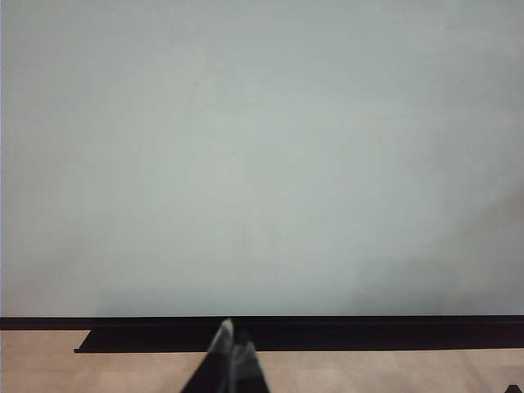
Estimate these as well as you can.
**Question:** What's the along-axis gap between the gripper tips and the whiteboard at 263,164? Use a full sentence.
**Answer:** The fingertips would come level with the whiteboard at 263,164 after a forward move of 250mm.

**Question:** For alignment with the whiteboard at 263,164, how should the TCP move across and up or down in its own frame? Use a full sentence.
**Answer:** To line the gripper up with the whiteboard at 263,164 in its own frame, it should move 2mm right and 60mm down.

